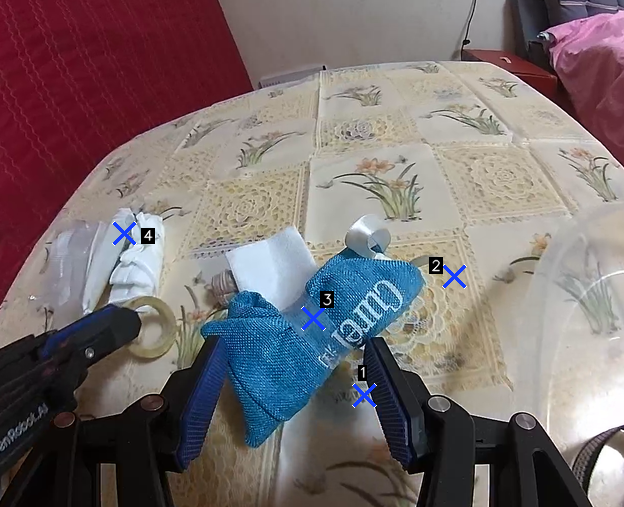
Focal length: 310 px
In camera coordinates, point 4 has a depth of 19.1 cm.
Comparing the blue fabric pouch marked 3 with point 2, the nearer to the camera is the blue fabric pouch marked 3.
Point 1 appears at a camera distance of 12.8 cm.
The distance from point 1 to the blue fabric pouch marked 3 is 4.6 cm.
